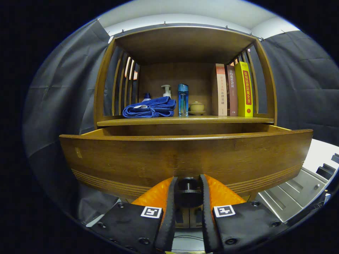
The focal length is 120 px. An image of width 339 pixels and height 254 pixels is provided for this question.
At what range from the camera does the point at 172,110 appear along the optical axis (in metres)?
0.420

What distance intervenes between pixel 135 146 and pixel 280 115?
128.2 centimetres

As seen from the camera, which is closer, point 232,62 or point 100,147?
point 100,147

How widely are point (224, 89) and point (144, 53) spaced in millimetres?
446

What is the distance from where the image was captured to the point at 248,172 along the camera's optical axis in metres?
0.136

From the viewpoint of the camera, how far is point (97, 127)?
31.2cm

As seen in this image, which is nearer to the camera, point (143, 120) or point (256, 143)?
point (256, 143)

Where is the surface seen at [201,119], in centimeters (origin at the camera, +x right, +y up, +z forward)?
(7.9, 2.2, 27.2)

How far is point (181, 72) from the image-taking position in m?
0.603

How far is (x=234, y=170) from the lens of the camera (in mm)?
139

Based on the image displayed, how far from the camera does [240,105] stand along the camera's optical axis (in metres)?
0.402

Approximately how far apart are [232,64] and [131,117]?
639 millimetres

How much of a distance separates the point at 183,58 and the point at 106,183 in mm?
703

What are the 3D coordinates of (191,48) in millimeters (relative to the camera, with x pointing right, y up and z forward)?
(83, 435, 426)

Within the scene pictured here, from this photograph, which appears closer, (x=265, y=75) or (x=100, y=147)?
(x=100, y=147)

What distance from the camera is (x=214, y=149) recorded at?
138 mm

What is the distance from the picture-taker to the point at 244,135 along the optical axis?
133 millimetres
